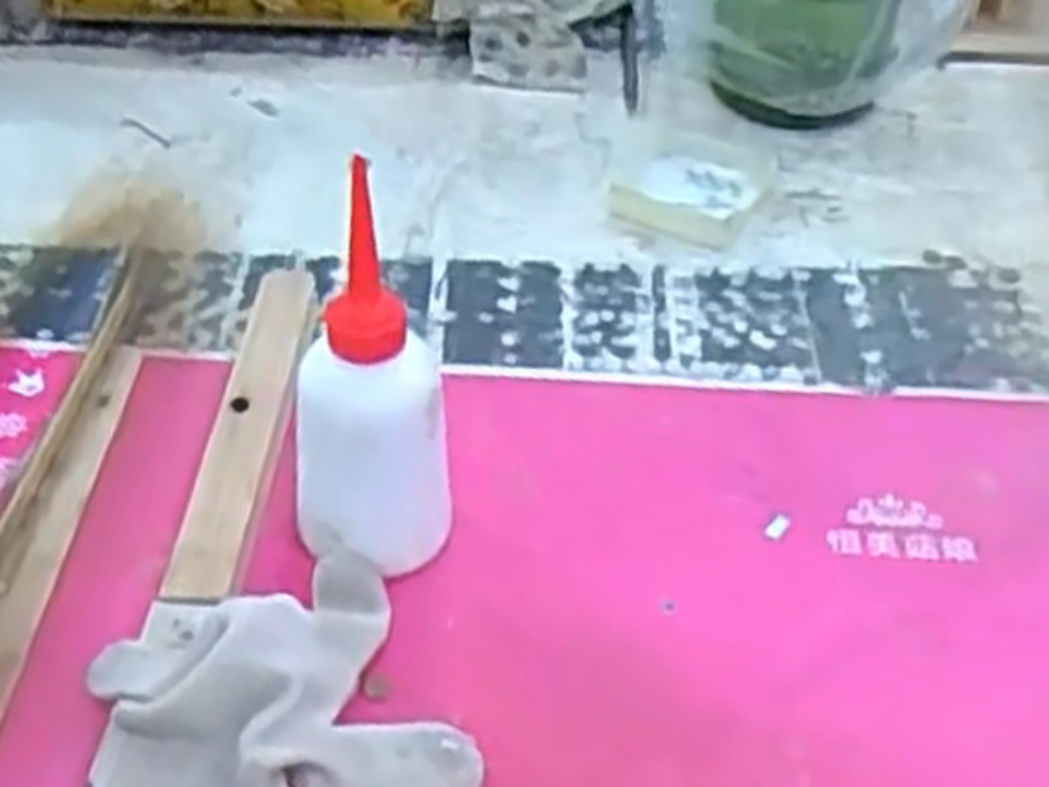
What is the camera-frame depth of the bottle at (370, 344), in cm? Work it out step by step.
Edges: (364, 158), (364, 560)
Actual size across the view ≈ 15.3 cm
Size in the image = 560 - 158 = 402 px
Focal length ≈ 1400 px
Depth = focal length · actual size / size in the image = 1400 · 15.3 / 402 = 53.3 cm
